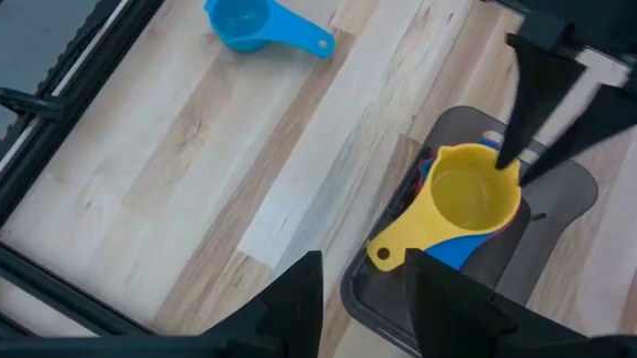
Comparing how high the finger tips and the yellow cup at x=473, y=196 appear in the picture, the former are lower.
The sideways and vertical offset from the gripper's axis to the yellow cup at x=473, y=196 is 12.7 cm to the right and 5.7 cm down.
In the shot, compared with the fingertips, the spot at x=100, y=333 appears lower.
